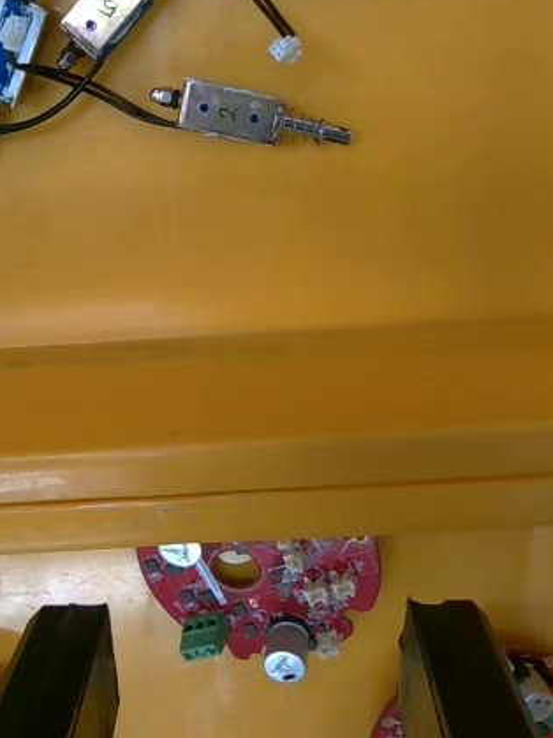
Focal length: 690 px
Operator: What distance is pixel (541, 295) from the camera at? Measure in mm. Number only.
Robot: 236
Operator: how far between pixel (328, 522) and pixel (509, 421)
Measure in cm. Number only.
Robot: 5.5
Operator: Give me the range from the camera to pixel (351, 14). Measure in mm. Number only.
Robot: 199
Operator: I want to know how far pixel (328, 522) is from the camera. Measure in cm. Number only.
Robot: 19.3
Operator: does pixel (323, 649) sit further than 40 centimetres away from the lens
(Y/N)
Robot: N.
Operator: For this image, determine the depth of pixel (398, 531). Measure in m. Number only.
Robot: 0.195
